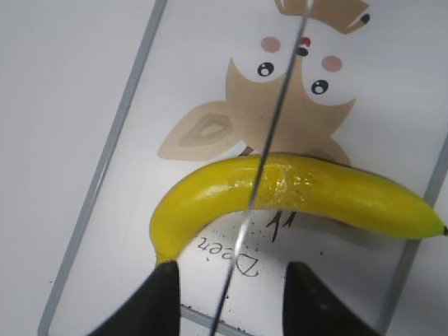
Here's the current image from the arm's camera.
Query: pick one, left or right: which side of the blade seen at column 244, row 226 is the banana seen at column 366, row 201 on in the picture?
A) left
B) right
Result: B
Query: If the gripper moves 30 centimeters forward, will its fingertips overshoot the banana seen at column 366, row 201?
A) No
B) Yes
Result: B
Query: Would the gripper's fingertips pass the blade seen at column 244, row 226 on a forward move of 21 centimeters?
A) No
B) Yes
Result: B
